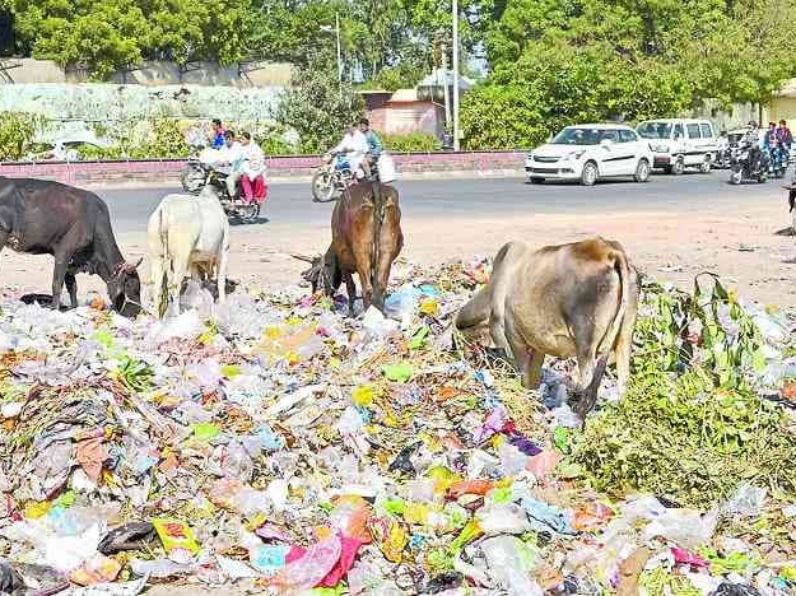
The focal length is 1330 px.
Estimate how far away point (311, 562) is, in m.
5.645
